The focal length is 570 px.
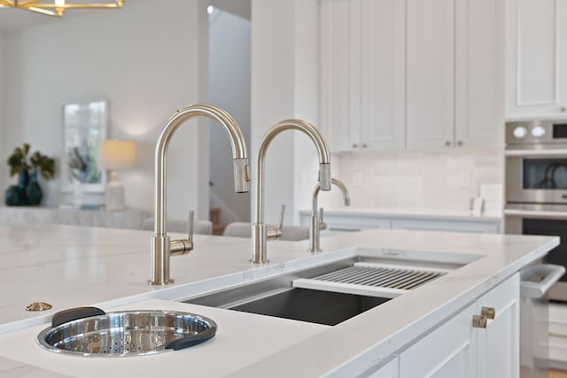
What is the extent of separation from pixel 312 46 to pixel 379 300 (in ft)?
10.3

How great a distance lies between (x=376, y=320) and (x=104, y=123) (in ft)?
17.3

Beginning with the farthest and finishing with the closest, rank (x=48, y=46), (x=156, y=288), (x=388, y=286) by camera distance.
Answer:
(x=48, y=46)
(x=388, y=286)
(x=156, y=288)

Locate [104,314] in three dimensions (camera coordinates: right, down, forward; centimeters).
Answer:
(-31, 22, 98)

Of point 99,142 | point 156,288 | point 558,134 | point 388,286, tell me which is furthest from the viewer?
point 99,142

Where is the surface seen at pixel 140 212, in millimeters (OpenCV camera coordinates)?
(-1304, 218, 5188)

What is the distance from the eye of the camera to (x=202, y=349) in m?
0.82

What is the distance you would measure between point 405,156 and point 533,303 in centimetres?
246

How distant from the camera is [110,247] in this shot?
1898 millimetres

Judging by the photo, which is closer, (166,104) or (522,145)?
(522,145)

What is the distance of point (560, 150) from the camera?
3371mm

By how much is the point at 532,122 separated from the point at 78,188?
4507 mm

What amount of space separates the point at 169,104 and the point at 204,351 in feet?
15.7

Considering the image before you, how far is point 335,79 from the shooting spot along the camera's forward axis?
14.0 ft

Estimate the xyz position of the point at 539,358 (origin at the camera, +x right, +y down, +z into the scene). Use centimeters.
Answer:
(90, 60, 200)

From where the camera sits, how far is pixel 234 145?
1139 mm

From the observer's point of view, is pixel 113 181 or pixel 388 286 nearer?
pixel 388 286

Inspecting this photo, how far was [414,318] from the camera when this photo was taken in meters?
0.99

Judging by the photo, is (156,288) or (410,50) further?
(410,50)

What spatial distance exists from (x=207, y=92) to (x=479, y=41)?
8.36ft

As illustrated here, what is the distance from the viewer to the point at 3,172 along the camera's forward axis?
6730 mm

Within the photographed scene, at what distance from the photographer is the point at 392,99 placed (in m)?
4.06

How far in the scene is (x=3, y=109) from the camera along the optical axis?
22.1 ft
